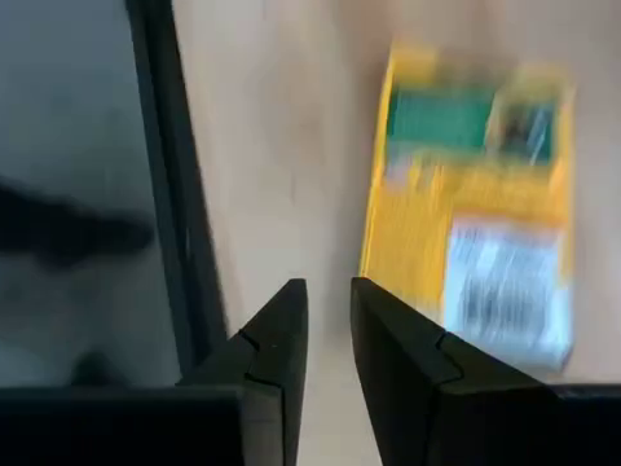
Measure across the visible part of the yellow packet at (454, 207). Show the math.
Actual size ≈ 7.8 cm
Edge pixels: (367, 197), (574, 222)
Size in the image = √((574 − 367)² + (222 − 197)²) = 209 px
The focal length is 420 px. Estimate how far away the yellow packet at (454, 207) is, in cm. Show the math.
Depth = focal length × actual size / size in the image = 420 × 7.8 / 209 = 15.7 cm
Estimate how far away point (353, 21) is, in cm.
18.6
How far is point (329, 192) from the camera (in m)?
0.169
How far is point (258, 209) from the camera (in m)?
0.169
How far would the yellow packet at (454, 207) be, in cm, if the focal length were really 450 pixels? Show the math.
Depth = focal length × actual size / size in the image = 450 × 7.8 / 209 = 16.8 cm
